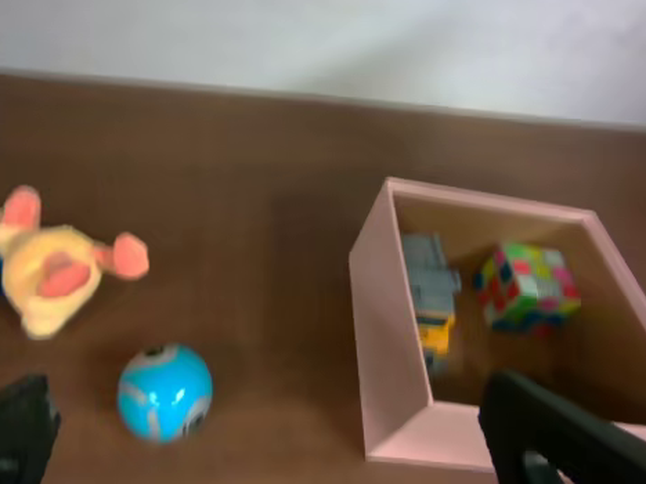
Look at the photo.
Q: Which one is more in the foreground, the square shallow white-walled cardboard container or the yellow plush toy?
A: The yellow plush toy.
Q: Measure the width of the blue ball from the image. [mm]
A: 55 mm.
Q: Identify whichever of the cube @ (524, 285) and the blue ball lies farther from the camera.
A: The cube.
